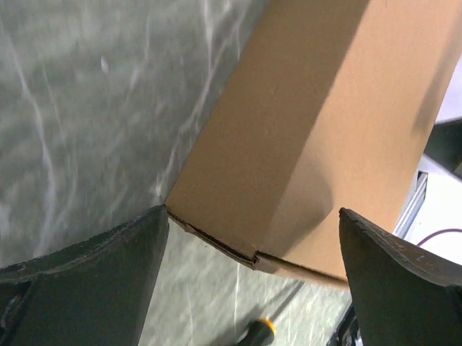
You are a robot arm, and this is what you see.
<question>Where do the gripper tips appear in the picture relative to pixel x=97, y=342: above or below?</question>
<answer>above</answer>
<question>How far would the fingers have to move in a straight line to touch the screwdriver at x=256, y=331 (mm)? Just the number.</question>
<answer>130</answer>
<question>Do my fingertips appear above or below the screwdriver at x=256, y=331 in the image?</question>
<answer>above</answer>
